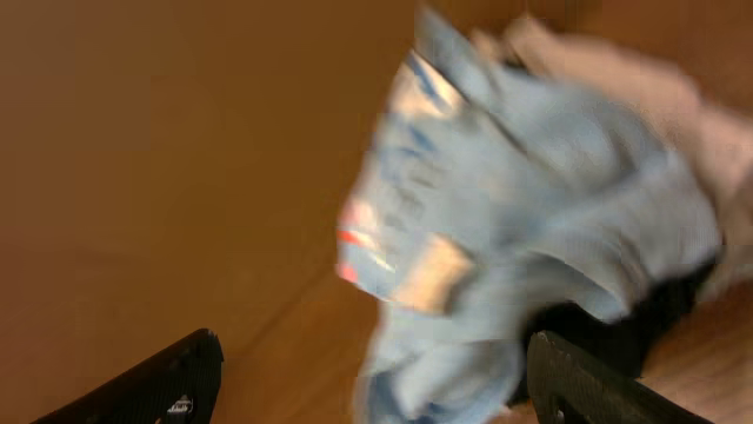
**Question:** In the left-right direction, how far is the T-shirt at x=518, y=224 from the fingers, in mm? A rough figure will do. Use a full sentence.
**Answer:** I need to move sideways to line up with the T-shirt at x=518, y=224, and the move is 70 mm to the right.

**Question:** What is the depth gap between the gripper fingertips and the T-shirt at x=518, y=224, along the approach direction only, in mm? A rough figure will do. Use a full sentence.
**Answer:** Counting only the direction the gripper points, the T-shirt at x=518, y=224 is ahead of the jaw tips by 95 mm.

